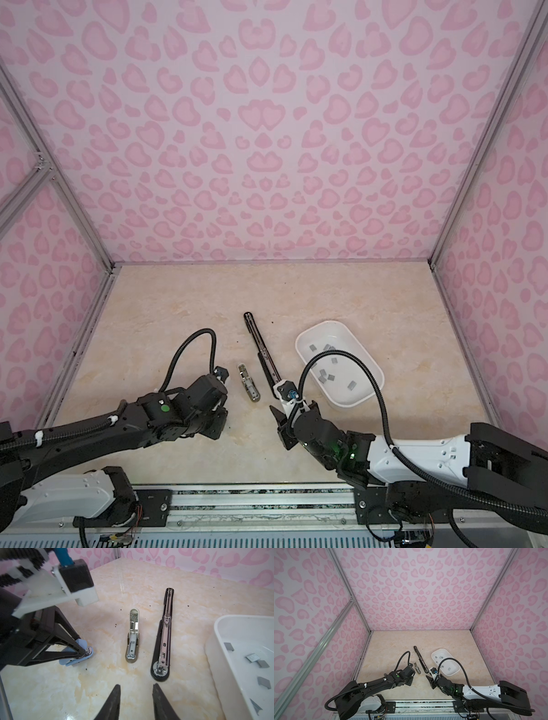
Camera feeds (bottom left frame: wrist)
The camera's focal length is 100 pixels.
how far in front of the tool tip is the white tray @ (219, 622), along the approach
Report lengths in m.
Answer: 0.111 metres.
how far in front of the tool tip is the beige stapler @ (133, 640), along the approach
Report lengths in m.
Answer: 0.128 metres.
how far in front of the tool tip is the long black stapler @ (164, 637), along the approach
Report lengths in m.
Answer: 0.124 metres.
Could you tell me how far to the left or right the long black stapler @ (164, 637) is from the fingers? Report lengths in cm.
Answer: Right: 6.5 centimetres.
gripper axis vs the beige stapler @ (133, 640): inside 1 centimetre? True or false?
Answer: False.
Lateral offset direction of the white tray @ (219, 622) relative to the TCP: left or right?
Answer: Right.
